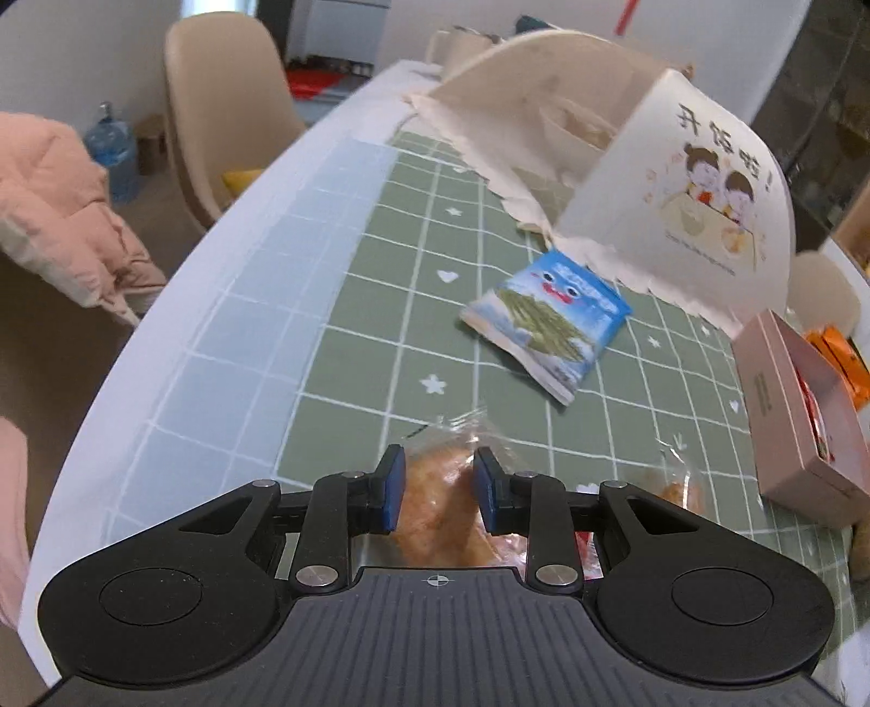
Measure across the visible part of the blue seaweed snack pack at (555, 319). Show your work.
Actual size ~ 8.2 cm
Opposite edges: (508, 279), (598, 355)
Size in the image = sqrt((598 - 508)**2 + (355 - 279)**2) = 118 px
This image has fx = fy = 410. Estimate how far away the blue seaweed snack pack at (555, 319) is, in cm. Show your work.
Depth = focal length * actual size / size in the image = 410 * 8.2 / 118 = 28.5 cm
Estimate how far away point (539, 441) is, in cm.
22.6
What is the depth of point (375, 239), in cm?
29.9
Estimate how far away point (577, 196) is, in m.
0.362
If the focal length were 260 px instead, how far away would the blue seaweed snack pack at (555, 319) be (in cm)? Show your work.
Depth = focal length * actual size / size in the image = 260 * 8.2 / 118 = 18.1 cm
